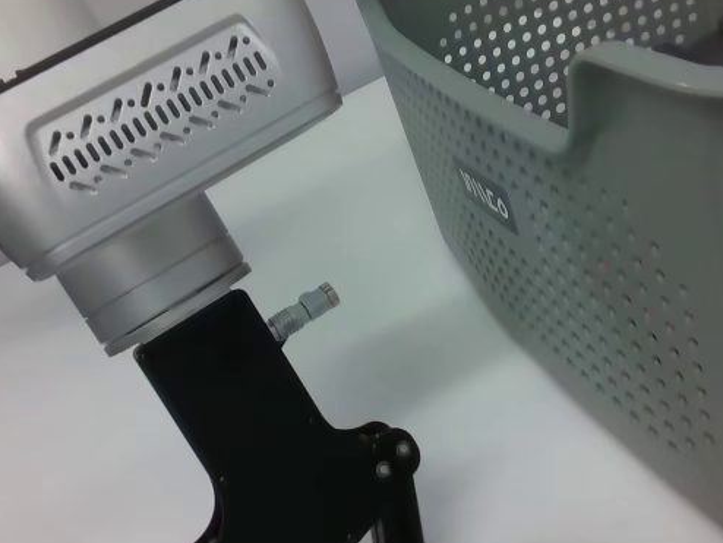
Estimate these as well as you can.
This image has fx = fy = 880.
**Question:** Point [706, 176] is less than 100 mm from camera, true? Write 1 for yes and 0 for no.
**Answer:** 0

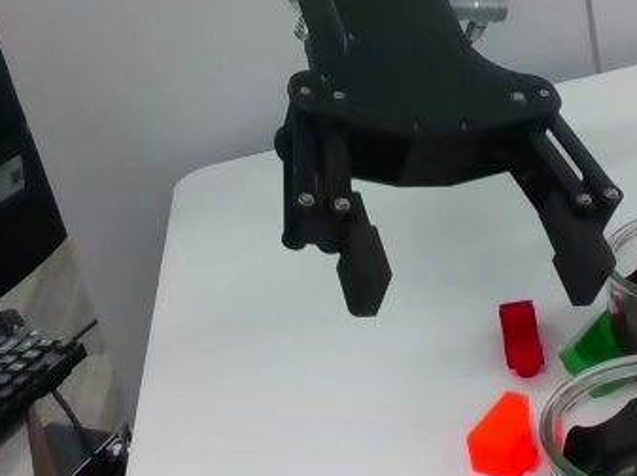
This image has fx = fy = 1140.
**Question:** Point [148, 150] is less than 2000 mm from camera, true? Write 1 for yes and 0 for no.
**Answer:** 1

